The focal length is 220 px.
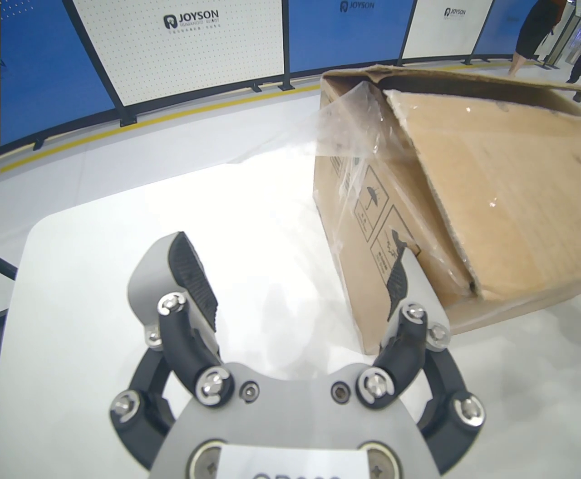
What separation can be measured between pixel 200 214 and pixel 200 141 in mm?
1566

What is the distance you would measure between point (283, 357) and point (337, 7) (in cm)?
276.7

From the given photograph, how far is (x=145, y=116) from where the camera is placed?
1.788m

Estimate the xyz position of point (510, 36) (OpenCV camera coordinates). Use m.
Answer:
(3.299, -3.122, 2.772)

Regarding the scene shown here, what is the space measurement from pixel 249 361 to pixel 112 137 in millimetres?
2189

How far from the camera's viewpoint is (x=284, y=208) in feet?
1.072

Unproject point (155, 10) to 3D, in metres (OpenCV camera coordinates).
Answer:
(-0.972, -1.579, 1.338)

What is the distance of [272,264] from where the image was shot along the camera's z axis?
27.4cm

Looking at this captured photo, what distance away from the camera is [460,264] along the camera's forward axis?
87 millimetres

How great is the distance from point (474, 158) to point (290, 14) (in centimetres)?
247.8

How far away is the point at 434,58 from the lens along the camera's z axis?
2.602 m

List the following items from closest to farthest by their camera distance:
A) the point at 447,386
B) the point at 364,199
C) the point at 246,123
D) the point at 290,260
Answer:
the point at 447,386 < the point at 364,199 < the point at 290,260 < the point at 246,123

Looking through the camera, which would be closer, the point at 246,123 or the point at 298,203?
the point at 298,203

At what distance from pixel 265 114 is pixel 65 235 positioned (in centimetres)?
186.5

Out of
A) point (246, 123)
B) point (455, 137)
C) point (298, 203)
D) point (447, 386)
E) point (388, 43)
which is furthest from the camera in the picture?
point (388, 43)

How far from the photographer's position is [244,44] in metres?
1.744

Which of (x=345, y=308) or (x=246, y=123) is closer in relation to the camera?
(x=345, y=308)

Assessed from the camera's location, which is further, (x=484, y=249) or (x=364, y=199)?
(x=364, y=199)

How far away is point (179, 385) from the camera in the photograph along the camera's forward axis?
0.200 metres

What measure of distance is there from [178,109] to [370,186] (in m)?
2.307

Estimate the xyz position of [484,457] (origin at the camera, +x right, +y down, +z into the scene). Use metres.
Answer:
(0.166, 0.192, 0.163)

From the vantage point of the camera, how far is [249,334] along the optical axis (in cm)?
22.7

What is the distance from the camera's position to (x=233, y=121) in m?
1.754
